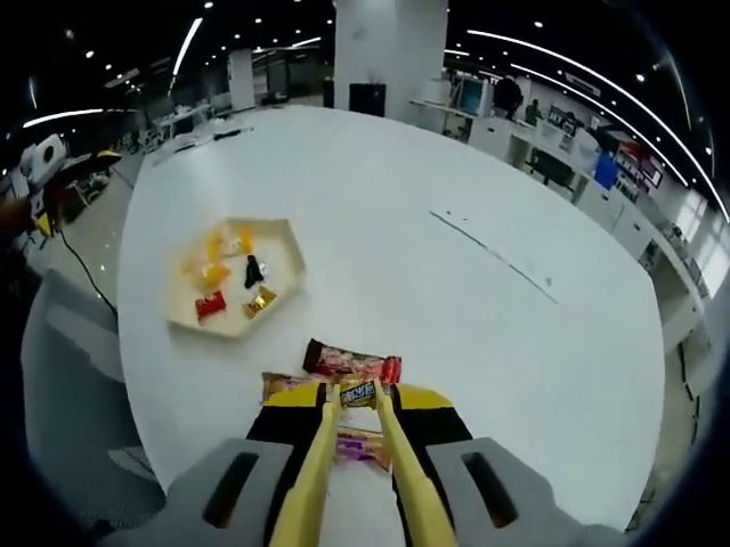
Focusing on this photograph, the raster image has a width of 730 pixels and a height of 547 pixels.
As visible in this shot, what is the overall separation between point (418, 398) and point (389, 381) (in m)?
0.14

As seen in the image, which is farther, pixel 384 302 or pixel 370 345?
pixel 384 302

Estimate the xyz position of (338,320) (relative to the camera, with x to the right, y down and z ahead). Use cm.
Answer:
(-2.6, 4.9, 27.2)

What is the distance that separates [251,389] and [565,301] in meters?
0.47

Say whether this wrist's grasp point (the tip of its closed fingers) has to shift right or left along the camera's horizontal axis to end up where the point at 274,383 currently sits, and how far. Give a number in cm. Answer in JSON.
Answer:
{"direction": "left", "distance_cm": 9.4}

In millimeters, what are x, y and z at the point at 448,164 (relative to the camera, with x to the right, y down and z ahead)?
(263, -340, 631)

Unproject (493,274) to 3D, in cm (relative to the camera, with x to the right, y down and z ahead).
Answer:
(20.5, -0.6, 33.4)

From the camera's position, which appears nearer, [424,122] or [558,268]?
[558,268]

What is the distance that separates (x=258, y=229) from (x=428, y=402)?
34.9 cm

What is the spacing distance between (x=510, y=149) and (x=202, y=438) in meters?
2.58

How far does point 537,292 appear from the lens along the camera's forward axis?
31.2 centimetres

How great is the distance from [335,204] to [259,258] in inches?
7.28

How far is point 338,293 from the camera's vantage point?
299 mm

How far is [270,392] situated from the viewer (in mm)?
201

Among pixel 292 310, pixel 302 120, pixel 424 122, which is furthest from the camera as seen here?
pixel 424 122

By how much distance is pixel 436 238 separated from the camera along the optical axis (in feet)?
1.25

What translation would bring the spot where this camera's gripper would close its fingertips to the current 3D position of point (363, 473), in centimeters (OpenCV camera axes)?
(-0.9, 11.8, 3.4)

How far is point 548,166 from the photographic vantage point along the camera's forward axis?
2.04 meters

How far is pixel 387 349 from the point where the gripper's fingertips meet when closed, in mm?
126

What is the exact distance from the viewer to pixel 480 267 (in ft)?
1.12

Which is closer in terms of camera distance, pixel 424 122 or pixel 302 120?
pixel 302 120

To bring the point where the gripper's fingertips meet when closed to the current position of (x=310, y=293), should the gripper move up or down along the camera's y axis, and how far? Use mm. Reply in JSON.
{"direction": "up", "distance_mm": 36}

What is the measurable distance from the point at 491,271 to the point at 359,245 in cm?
20.9

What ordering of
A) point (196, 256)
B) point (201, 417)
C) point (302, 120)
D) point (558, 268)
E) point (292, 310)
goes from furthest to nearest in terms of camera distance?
point (302, 120) → point (558, 268) → point (196, 256) → point (292, 310) → point (201, 417)

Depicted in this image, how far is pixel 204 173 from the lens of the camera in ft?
1.86

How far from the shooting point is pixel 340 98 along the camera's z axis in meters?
2.53

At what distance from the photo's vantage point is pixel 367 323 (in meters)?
0.27
